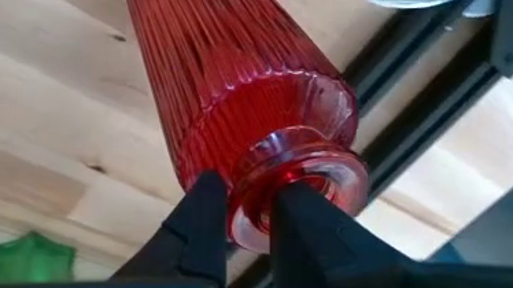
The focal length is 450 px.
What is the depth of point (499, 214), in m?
1.368
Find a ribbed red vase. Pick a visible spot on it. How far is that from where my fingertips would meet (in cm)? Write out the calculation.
Where the fingertips would meet: pixel (243, 189), depth: about 10.9 cm
Ribbed red vase: pixel (227, 87), depth: about 10.8 cm
Forward = object depth - fingertip depth = 10.8 - 10.9 = -0.1 cm
Right of the fingertips: about -0.4 cm
Down from the fingertips: about -2.5 cm
Total distance = sqrt(forward^2 + right^2 + down^2) = sqrt((-0.1)^2 + (-0.4)^2 + (-2.5)^2) = 2.5 cm
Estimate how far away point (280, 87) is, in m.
0.107
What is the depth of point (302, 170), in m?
0.096
